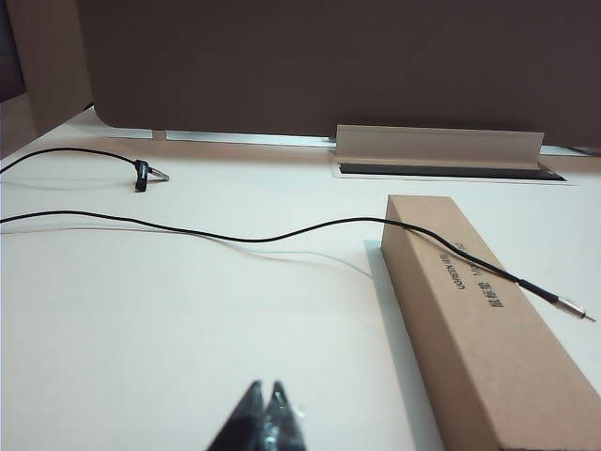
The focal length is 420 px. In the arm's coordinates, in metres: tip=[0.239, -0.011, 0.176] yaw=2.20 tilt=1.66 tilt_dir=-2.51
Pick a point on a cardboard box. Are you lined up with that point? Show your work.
Cardboard box: at (487, 329)
Where the gripper would land if it went straight down: below the picture
Gap right in the picture ≈ 0.122 m
Gap up in the picture ≈ 0.145 m
Picture right, in the arm's axes = (cos(yaw), sin(yaw)) = (cos(2.20), sin(2.20)) = (-0.589, 0.808)
Picture up, in the arm's axes = (-sin(yaw), cos(yaw)) = (-0.808, -0.589)
Move = gap right × picture right + gap up × picture up = 0.122 × (-0.589, 0.808) + 0.145 × (-0.808, -0.589) = (-0.189, 0.013) m
Goal = tip + move = (0.239, -0.011) + (-0.189, 0.013) = (0.050, 0.002) m
Distance to move = √((-0.189)² + 0.013²) = 0.189 m
Lined up (within 0.02 m)? 0.189 ≥ 0.02, so no
